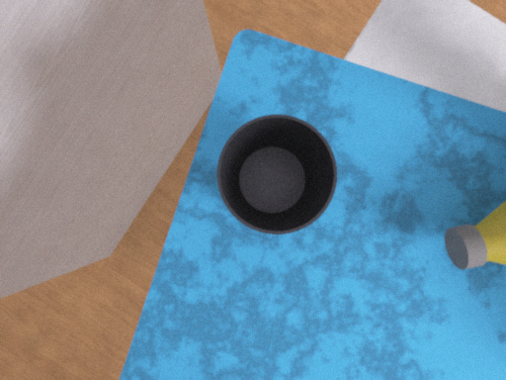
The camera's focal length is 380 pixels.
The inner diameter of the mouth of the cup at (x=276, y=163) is 70 millimeters.
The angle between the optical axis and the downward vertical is 2 degrees.
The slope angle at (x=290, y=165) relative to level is 0 degrees.
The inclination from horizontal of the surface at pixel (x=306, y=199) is 77 degrees.
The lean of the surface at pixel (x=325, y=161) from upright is 4 degrees.
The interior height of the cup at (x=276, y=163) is 64 millimeters.
